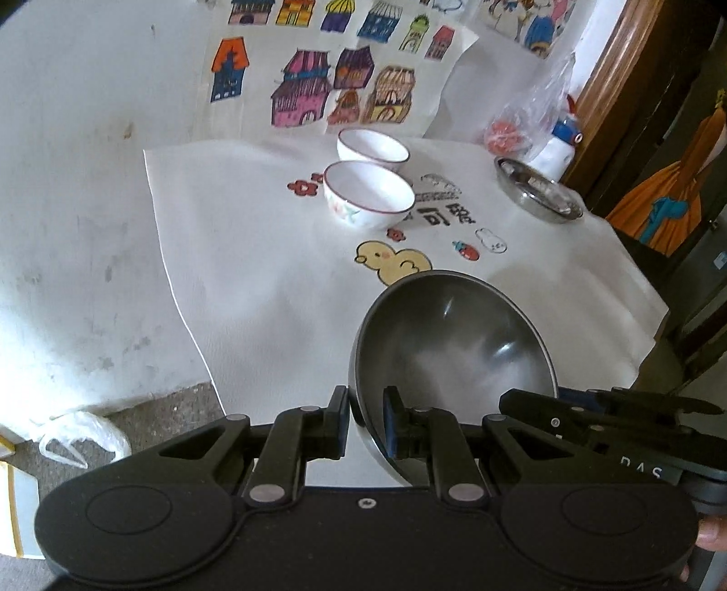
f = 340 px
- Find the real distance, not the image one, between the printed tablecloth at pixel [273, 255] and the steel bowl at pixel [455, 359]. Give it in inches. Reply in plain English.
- Close to 6.4 inches.
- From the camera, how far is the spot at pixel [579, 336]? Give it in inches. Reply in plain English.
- Maybe 12.7 inches.
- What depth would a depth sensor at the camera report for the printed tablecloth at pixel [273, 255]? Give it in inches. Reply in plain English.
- 10.4 inches or so.
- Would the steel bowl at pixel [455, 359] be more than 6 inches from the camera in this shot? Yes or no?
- Yes
